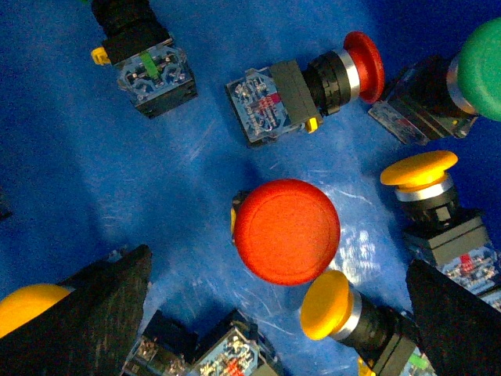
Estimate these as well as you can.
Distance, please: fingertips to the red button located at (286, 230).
It's 1.0 centimeters.
